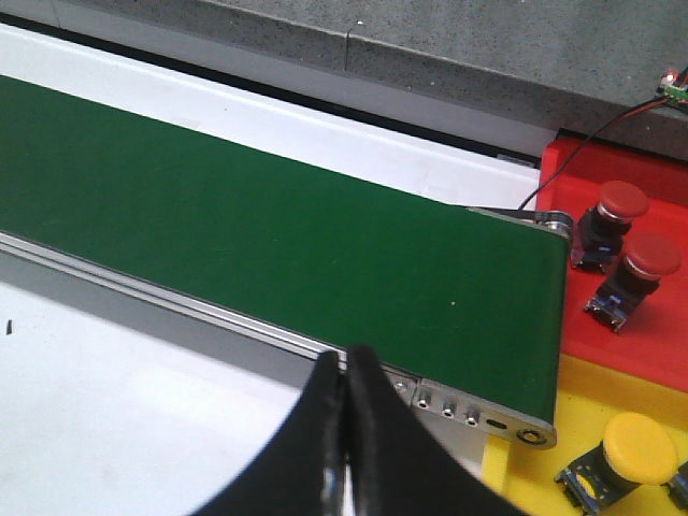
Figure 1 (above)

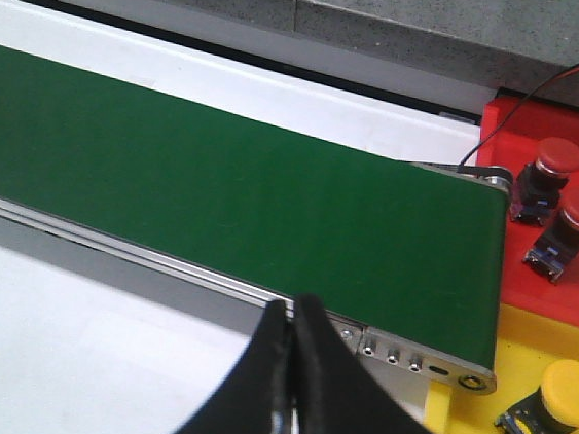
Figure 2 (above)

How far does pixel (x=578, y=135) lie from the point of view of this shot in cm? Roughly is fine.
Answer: 51
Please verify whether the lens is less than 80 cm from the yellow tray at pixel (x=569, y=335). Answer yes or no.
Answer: yes
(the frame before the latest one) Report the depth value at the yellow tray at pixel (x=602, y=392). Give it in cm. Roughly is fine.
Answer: 38
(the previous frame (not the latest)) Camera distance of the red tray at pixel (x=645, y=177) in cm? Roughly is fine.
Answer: 51
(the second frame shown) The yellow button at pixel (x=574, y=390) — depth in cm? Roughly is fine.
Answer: 28
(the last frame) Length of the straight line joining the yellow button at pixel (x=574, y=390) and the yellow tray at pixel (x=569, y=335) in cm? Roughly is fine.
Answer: 9
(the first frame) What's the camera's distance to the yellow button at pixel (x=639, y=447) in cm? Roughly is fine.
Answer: 28
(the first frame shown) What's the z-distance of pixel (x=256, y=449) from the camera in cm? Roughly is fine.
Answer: 34
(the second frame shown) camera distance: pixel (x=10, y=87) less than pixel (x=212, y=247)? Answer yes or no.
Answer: no
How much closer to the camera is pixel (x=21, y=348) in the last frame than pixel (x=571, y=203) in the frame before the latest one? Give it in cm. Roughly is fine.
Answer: 16
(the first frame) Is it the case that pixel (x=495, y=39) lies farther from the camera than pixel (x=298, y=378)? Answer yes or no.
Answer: yes
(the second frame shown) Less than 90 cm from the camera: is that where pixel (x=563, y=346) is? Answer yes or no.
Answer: yes
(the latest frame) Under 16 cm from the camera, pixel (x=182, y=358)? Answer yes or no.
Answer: no
